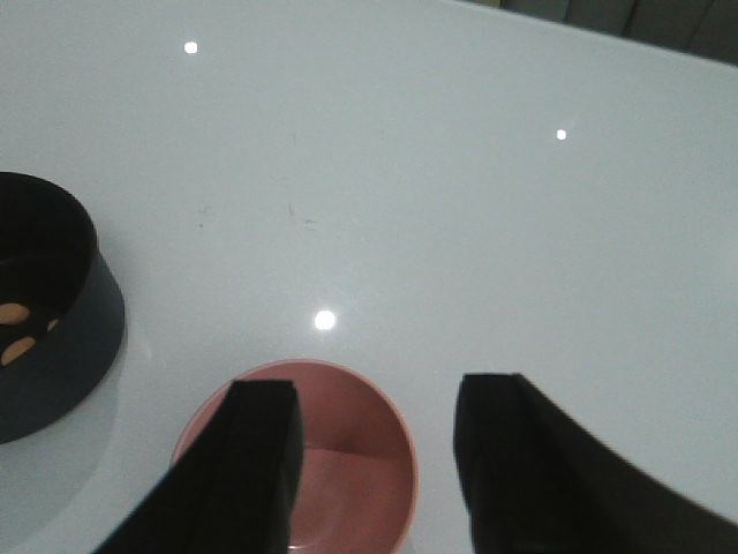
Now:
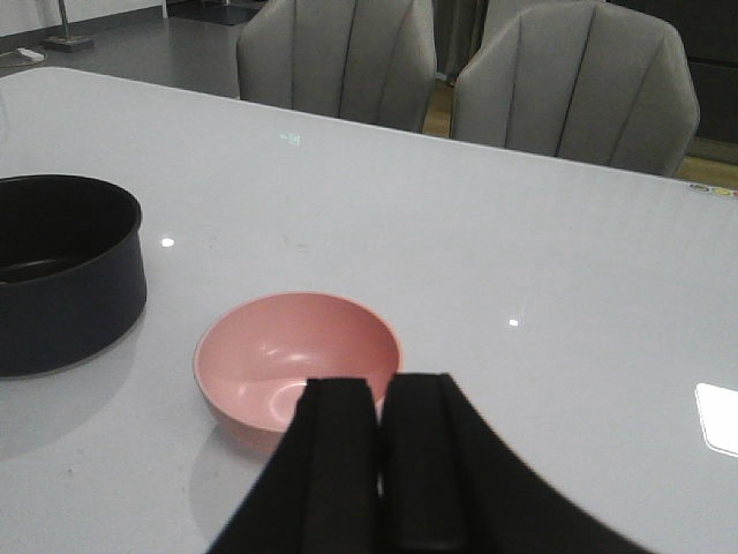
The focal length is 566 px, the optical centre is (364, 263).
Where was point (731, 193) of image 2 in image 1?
out of view
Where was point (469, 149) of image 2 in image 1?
[520, 26]
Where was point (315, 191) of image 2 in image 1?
[322, 116]
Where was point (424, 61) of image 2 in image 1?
out of view
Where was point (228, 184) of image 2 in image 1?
[216, 109]
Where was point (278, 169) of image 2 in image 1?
[276, 78]
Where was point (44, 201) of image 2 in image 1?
out of view
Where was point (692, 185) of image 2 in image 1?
out of view
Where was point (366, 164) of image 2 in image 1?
[386, 63]
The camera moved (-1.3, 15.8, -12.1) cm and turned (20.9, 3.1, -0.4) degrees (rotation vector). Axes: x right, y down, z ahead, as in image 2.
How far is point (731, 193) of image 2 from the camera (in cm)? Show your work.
In image 1: out of view, so can't triangulate
Depth by eye ≈ 80.5 cm
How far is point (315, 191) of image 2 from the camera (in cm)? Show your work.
In image 1: (322, 116)
Lens distortion: small
Without the rotation = (322, 116) rotated by (-20.9, -3.1, 0.4) degrees = (293, 325)
Parallax in y = 325 − 191 = 134 px
Pixels from centre = 325 − 263 = 62 px
Depth = (focal length × move down − pixels from centre × move ahead) / parallax = (566 × 15.8 − 62 × (-12.1)) / 134 = (8942.8 − (-750.2)) / 134 = 9693 / 134 = 72.3 cm
